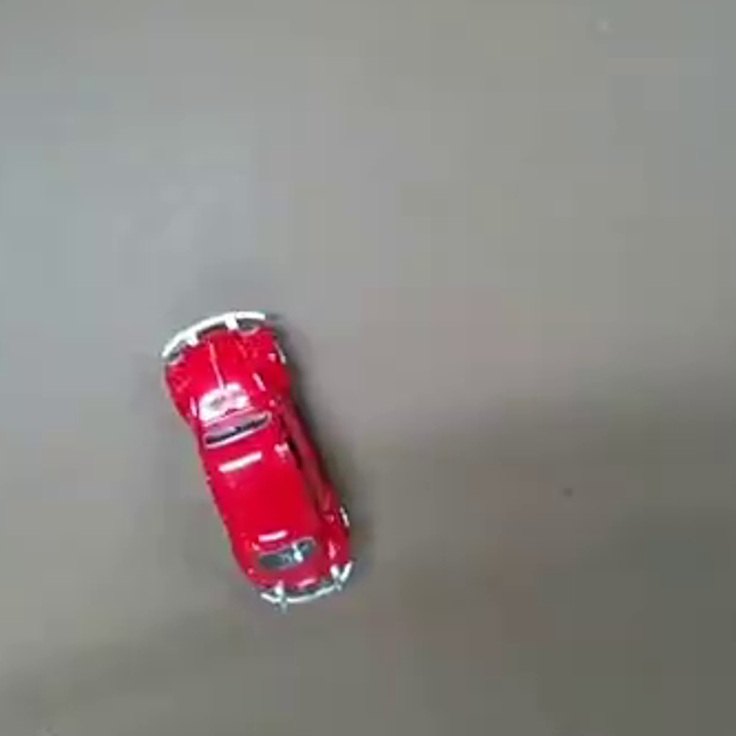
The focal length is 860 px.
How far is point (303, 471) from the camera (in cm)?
32.4
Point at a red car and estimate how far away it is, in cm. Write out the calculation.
Pixel: (224, 365)
Edge pixels: (205, 319), (313, 597)
Apparent span = √((313 - 205)² + (597 - 319)²) = 298 px
Physical span ≈ 11.8 cm
Depth = focal length · physical span / apparent span = 860 · 11.8 / 298 = 34.1 cm
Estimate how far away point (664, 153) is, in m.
0.327
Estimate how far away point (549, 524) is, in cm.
35.4
